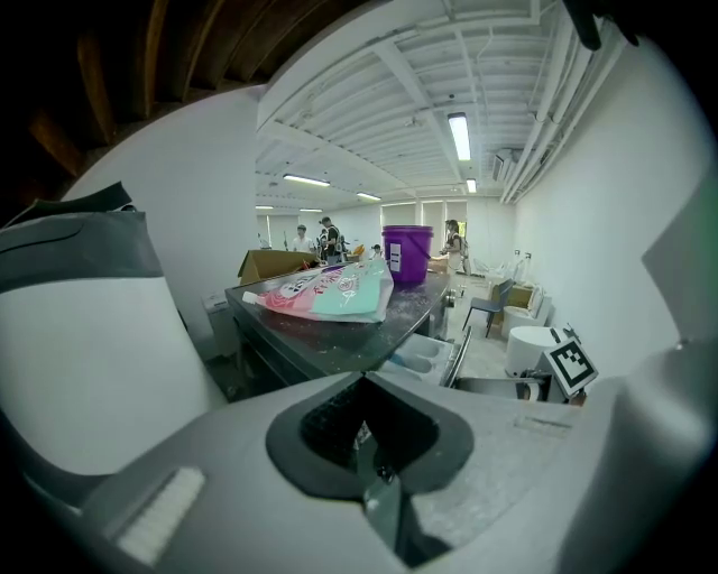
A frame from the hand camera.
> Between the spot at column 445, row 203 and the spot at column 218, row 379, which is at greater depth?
The spot at column 445, row 203 is further away.
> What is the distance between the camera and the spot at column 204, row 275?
38.6 in, roughly.
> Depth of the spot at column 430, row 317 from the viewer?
Depth: 11.8 in.
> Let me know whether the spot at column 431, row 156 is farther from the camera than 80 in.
Yes
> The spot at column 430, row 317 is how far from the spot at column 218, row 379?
approx 62.6 in
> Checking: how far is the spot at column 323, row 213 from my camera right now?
Looks like 186.5 in.
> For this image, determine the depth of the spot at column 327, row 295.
Roughly 9.8 in from the viewpoint.
